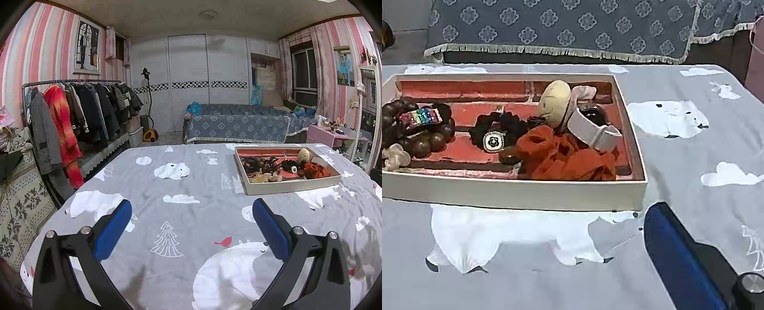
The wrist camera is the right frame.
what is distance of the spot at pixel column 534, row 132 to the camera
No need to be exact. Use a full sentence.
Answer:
From where the picture was taken, the spot at pixel column 534, row 132 is about 36 centimeters away.
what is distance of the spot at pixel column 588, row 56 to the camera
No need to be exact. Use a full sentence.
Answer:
From where the picture was taken, the spot at pixel column 588, row 56 is about 165 centimeters away.
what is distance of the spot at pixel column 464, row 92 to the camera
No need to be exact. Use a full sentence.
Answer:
From where the picture was taken, the spot at pixel column 464, row 92 is about 50 centimeters away.
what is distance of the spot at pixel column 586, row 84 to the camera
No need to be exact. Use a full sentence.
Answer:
From where the picture was taken, the spot at pixel column 586, row 84 is about 51 centimeters away.
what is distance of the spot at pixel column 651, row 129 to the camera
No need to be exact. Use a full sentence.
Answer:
From where the picture was taken, the spot at pixel column 651, row 129 is about 44 centimeters away.
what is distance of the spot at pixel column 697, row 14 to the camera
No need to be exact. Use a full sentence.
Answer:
From where the picture was taken, the spot at pixel column 697, row 14 is about 162 centimeters away.
